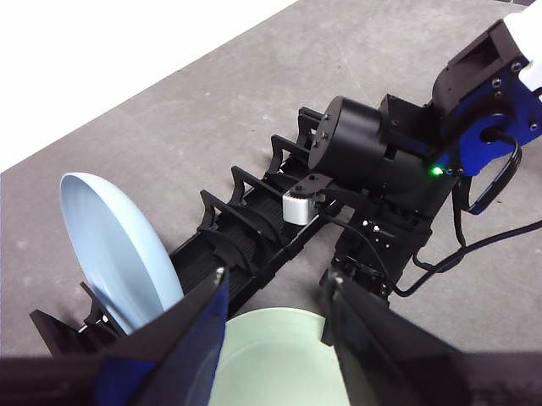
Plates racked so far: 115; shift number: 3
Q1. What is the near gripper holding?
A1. Nothing

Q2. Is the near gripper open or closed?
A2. The near gripper is open.

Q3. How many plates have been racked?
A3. 115 plates have been racked so far.

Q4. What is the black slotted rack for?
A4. Holding dishes upright

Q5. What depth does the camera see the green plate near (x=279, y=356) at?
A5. 15.4 inches

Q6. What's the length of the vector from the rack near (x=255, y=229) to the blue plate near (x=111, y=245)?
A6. 5.9 inches

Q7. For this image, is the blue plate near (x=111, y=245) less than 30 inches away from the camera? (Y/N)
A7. Y

